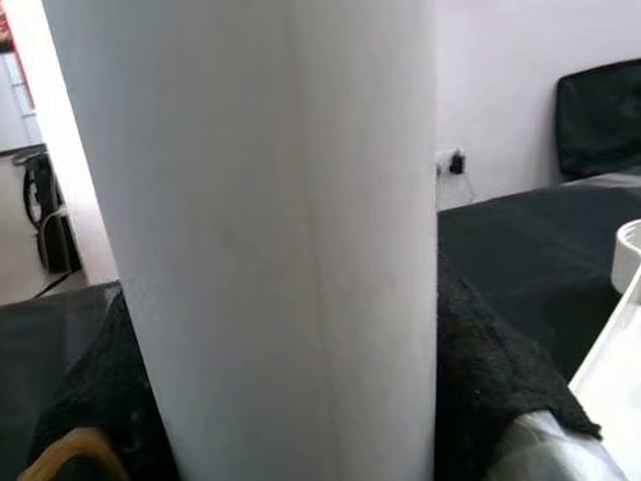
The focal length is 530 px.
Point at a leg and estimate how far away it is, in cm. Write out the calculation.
Position in the image: (253, 206)
Endpoints: (108, 237), (435, 237)
Size in pixels = 435 - 108 = 327 px
True size ≈ 3.8 cm
Depth = focal length × true size / size in pixels = 530 × 3.8 / 327 = 6.2 cm
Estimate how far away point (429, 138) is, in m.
0.06
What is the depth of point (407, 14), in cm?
5.6
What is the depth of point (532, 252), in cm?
45.4
